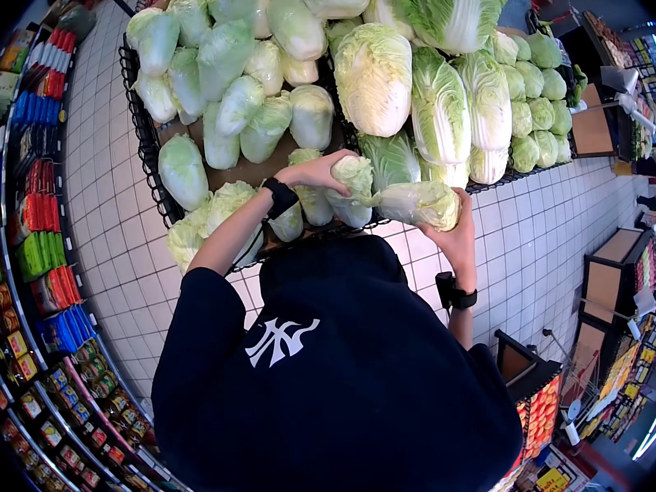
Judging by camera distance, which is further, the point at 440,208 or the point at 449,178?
the point at 449,178

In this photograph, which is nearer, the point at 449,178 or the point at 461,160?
the point at 461,160

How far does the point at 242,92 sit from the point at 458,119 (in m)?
0.43

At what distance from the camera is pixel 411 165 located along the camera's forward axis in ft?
1.80

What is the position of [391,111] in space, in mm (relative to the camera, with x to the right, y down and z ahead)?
(120, -257, 425)

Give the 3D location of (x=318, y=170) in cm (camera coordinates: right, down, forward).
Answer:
(-1.9, -14.5, 46.9)

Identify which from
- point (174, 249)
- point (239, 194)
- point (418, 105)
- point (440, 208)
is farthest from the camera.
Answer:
point (239, 194)

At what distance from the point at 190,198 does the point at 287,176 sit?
0.908 ft

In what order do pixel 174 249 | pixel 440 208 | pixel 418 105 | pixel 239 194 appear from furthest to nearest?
1. pixel 239 194
2. pixel 174 249
3. pixel 418 105
4. pixel 440 208

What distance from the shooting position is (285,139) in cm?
58.6

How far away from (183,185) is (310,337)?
19.00 inches

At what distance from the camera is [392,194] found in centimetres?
45.7

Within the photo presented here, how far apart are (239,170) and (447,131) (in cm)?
51.8

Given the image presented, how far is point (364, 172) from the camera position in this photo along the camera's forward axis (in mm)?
488

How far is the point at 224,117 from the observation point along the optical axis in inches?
16.62

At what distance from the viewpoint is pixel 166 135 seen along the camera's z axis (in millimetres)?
538

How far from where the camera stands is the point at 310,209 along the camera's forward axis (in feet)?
2.07

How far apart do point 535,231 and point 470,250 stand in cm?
199.6

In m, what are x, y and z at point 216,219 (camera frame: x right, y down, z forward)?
(-0.240, -0.055, 0.504)

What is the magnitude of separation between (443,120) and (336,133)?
0.976 ft

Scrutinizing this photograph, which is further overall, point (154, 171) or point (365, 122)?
point (154, 171)

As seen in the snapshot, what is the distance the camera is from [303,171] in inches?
17.76

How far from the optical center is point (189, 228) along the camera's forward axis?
0.50 m
